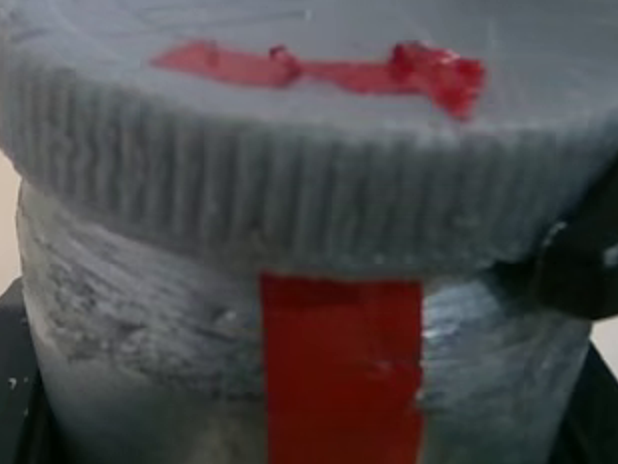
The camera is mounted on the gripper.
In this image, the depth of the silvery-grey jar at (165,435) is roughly 5.7 centimetres.
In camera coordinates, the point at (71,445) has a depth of 6.4 centimetres.
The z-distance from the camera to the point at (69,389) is 6.1 centimetres.
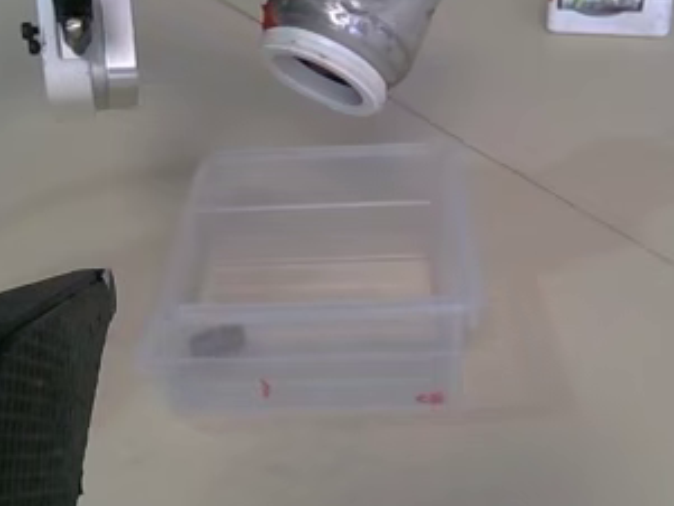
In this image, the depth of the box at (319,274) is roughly 33.7 centimetres.
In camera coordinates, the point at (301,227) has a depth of 35.8 centimetres.
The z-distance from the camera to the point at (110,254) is 35.9 centimetres.
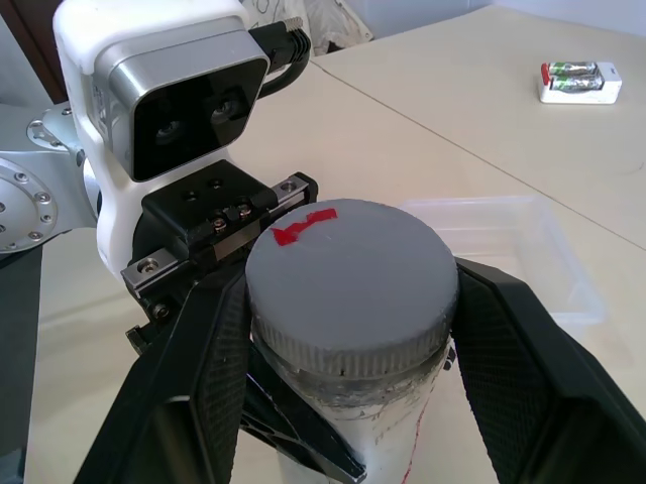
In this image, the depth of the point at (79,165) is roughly 17.0 centimetres.
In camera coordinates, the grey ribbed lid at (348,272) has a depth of 8.6 centimetres.
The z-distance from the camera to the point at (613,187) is 32.5 centimetres.
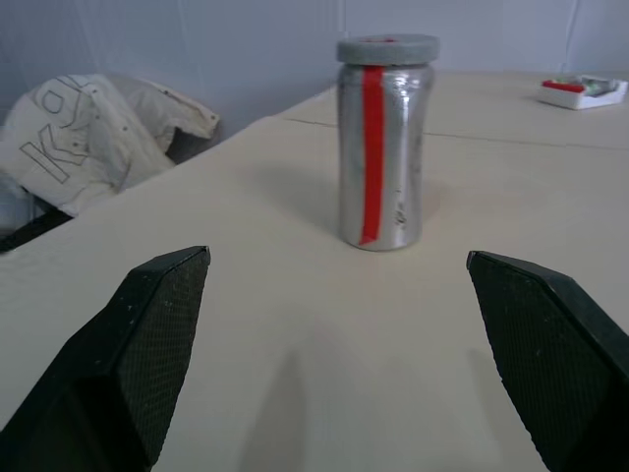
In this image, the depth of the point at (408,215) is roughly 21.4 centimetres.
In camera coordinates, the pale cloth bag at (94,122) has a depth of 96.4 centimetres.
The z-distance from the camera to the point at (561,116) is 41.2 centimetres.
